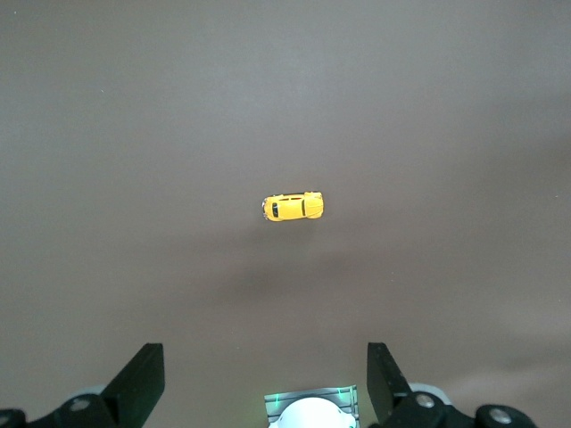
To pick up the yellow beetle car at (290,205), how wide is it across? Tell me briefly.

Roughly 4.5cm.

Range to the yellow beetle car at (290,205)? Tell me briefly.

Maybe 60.1cm.

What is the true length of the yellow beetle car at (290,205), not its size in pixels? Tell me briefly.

Roughly 10.8cm at its longest.

